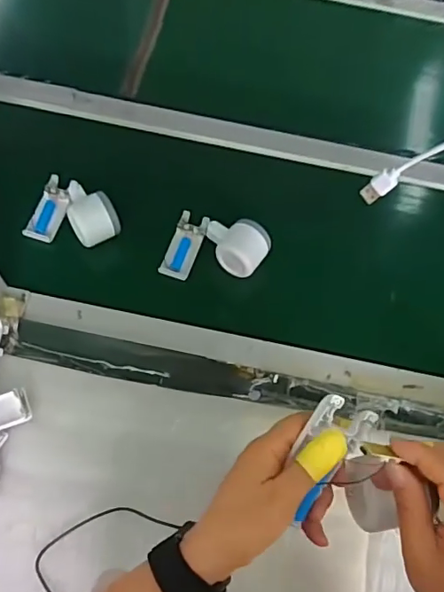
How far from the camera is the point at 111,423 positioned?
0.582 meters

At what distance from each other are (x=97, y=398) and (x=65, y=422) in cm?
4.9

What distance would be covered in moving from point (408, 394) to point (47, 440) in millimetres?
458

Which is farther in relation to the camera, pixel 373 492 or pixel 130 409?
pixel 130 409

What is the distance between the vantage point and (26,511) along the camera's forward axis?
0.525 meters

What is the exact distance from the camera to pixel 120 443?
0.573m

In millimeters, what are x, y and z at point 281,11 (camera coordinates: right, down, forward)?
(104, -491, 1035)

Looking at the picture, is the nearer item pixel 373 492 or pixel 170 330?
pixel 373 492

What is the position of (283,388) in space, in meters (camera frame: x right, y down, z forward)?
(0.077, 0.120, 0.628)

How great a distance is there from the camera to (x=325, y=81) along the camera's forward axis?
109.9 centimetres

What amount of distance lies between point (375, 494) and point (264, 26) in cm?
93.8

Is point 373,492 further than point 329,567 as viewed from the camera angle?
No

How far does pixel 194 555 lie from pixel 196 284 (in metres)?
0.438

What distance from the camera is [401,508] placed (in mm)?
303

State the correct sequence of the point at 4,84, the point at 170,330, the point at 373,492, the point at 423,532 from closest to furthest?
the point at 423,532 < the point at 373,492 < the point at 170,330 < the point at 4,84

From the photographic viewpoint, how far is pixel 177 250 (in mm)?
711

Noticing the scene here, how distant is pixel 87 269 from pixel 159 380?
188 millimetres

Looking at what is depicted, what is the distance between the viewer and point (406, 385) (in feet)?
2.117

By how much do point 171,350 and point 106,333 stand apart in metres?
0.087

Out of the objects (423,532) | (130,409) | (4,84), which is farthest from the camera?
(4,84)

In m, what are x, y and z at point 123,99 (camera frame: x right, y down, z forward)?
(-0.155, -0.292, 0.855)

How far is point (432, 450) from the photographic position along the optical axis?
306 millimetres

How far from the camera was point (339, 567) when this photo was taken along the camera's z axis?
52.7cm
